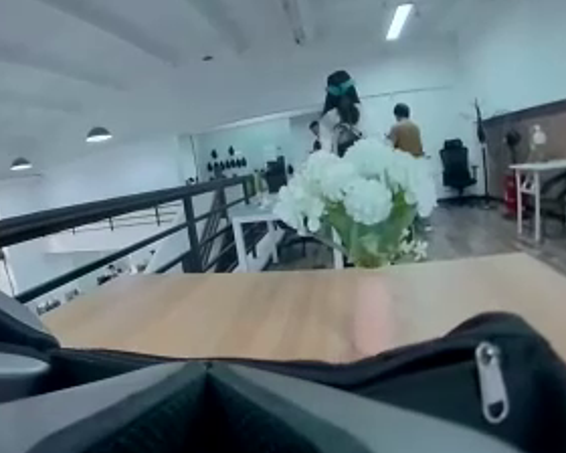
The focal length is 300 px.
Question: How far does the spot at (x=31, y=360) lie from the point of view of this shot in mm?
Answer: 115

Question: what depth is the spot at (x=284, y=25) at
Give it in mm.
Answer: 4783

Question: From the viewpoint of this shot, is the spot at (x=286, y=322) under 390 mm away? Write 1 for yes and 0 for no.
Answer: 0

